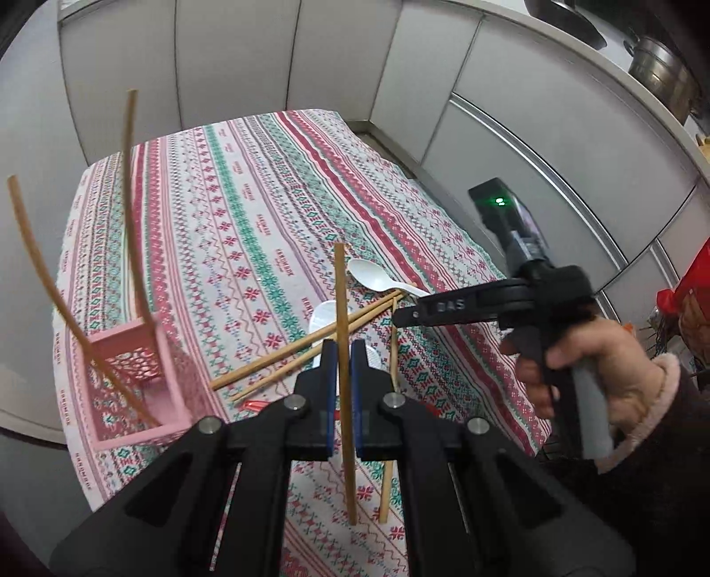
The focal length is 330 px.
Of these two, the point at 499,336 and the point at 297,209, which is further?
the point at 297,209

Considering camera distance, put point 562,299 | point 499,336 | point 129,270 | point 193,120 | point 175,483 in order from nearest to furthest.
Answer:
point 175,483 → point 562,299 → point 129,270 → point 499,336 → point 193,120

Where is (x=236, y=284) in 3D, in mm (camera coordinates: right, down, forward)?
(-113, 7, 278)

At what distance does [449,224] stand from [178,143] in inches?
20.31

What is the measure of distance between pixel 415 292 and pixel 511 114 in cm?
64.6

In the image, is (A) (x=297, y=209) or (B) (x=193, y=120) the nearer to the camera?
(A) (x=297, y=209)

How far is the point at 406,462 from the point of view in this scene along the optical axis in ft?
0.162

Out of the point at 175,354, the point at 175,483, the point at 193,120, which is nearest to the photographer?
the point at 175,483

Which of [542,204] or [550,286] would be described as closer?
[550,286]

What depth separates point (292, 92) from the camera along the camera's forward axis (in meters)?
0.832

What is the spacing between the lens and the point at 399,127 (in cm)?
96.1

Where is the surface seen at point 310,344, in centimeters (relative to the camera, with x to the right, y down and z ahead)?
(-3.1, 6.4, 25.9)

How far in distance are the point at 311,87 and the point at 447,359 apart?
1.015 metres

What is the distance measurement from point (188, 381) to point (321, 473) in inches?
5.30

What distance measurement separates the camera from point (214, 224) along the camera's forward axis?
323mm

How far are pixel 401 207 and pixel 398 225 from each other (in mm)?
42

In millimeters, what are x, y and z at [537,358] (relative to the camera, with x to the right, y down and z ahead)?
(136, 56, 150)

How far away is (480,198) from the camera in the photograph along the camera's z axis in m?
0.178

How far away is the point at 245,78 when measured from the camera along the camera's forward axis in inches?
27.51

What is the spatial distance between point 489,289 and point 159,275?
0.322m

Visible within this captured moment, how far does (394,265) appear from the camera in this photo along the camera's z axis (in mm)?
335

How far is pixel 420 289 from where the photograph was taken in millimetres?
322

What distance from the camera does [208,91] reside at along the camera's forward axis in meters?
0.669
